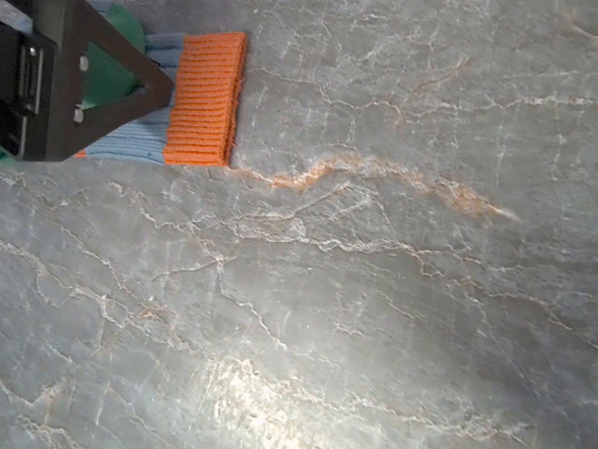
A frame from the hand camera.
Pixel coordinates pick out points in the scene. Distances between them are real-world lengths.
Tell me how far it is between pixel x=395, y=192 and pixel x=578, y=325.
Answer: The distance separating pixel x=395, y=192 and pixel x=578, y=325 is roughly 0.093m.
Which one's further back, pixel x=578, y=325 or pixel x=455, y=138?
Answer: Between pixel x=455, y=138 and pixel x=578, y=325, the one that lies farther from the camera is pixel x=455, y=138.
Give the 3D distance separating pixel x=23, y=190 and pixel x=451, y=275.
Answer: The Euclidean distance from pixel x=23, y=190 to pixel x=451, y=275 measures 0.278m.
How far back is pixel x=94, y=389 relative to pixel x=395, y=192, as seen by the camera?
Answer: With pixel x=395, y=192 set to zero depth, pixel x=94, y=389 sits at 0.048m.
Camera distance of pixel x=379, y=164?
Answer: The z-distance from the camera to pixel x=379, y=164 is 0.197m.
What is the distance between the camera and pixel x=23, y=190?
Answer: In camera coordinates, pixel x=23, y=190 has a depth of 0.292m.
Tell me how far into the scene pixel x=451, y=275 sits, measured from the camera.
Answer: From where the picture was taken, pixel x=451, y=275 is about 0.173m away.
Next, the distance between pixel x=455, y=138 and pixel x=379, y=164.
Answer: The distance separating pixel x=455, y=138 and pixel x=379, y=164 is roughly 0.036m.
